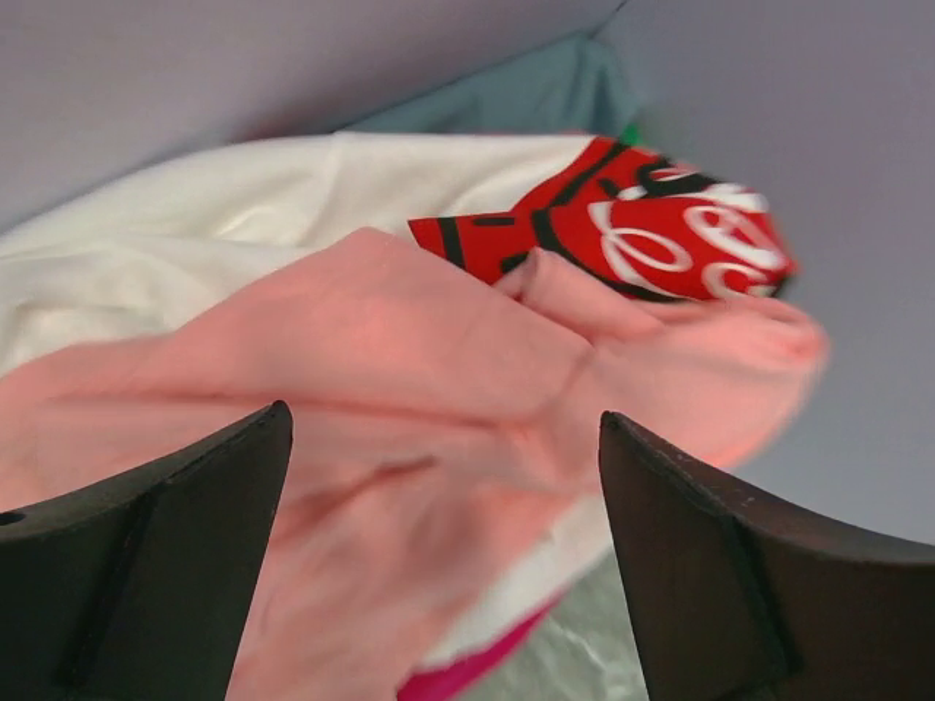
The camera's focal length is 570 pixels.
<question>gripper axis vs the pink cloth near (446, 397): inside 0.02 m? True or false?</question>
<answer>false</answer>
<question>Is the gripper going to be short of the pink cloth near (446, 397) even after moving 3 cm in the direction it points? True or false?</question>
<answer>true</answer>
